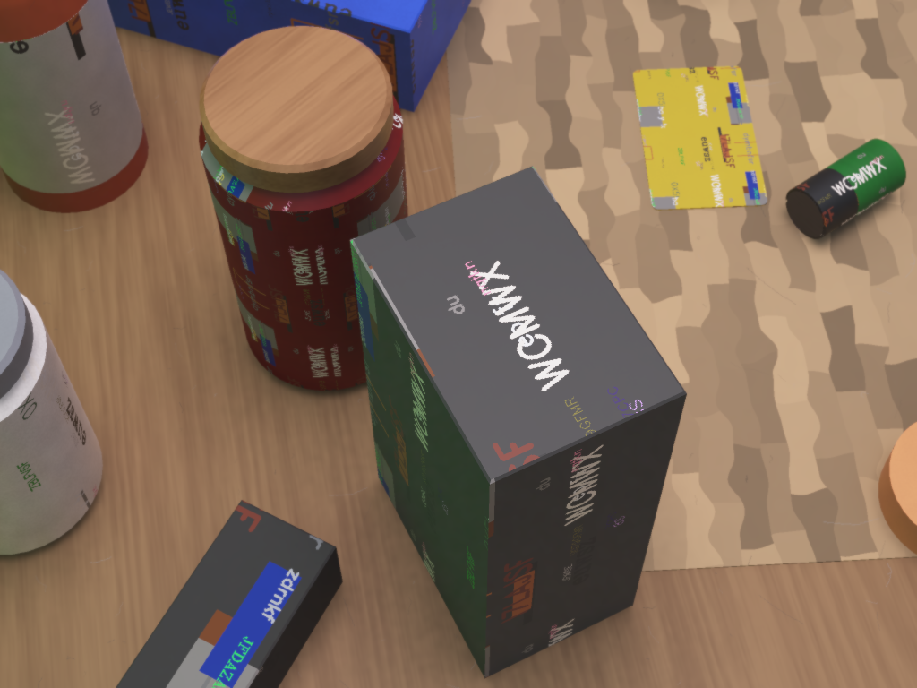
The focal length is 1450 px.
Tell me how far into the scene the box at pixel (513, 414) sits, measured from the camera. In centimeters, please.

42.5 cm

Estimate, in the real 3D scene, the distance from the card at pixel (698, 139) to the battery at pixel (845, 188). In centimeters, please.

7.9 cm

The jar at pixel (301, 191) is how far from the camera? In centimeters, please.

50.6 cm

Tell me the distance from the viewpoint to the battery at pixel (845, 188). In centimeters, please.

64.9 cm

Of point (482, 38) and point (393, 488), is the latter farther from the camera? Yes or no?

no

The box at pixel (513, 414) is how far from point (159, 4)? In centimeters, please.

37.6 cm

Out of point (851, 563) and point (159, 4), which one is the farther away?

point (159, 4)

